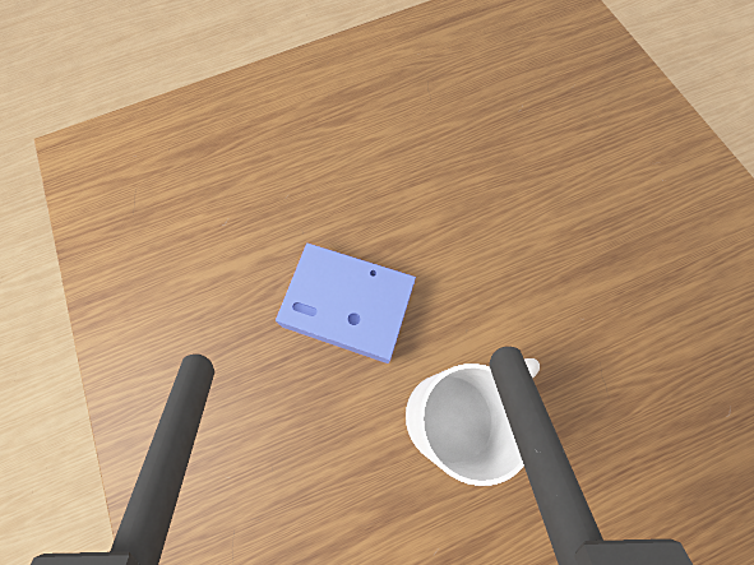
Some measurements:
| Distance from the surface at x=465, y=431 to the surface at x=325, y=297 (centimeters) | 17.1 cm |
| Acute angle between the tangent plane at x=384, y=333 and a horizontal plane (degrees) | 0° |
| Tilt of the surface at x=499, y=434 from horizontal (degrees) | 90° |
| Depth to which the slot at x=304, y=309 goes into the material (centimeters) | 0.5 cm |
